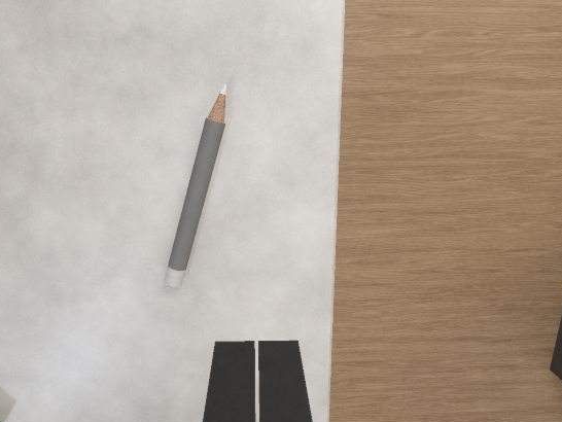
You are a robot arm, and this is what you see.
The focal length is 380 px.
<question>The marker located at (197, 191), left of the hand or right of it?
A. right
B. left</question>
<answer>B</answer>
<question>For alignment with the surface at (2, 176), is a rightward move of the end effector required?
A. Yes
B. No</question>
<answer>B</answer>
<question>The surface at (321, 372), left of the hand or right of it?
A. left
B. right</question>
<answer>B</answer>
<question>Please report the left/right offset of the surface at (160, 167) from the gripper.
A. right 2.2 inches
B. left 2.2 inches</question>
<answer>B</answer>
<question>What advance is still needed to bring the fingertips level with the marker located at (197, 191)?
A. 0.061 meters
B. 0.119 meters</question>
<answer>B</answer>
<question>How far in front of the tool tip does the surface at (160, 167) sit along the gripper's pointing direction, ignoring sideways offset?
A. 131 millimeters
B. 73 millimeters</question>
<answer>A</answer>
